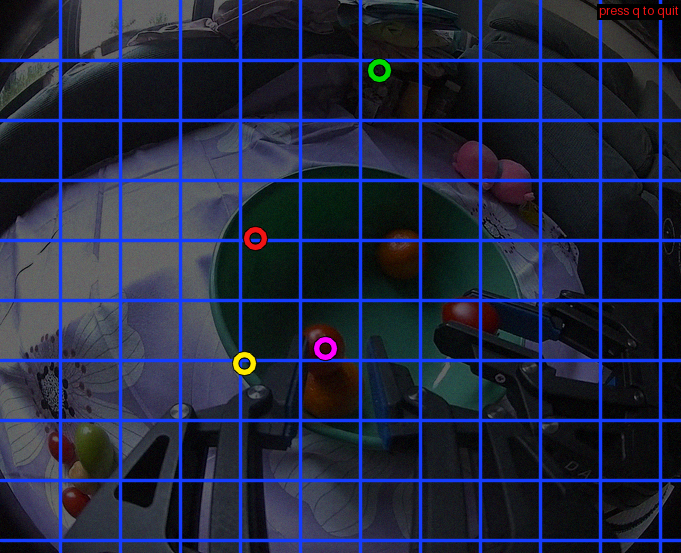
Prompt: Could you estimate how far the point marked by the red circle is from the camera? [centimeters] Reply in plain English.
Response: Looks like 17.7 centimetres.

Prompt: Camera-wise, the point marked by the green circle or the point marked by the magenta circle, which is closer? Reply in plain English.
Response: The point marked by the magenta circle.

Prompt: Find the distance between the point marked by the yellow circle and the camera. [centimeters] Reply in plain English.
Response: Roughly 10.1 centimetres from the viewpoint.

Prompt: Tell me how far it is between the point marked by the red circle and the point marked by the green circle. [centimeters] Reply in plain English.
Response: Somewhere around 49.6 centimetres.

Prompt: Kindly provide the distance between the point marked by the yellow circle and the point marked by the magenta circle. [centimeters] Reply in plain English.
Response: Close to 4.2 centimetres.

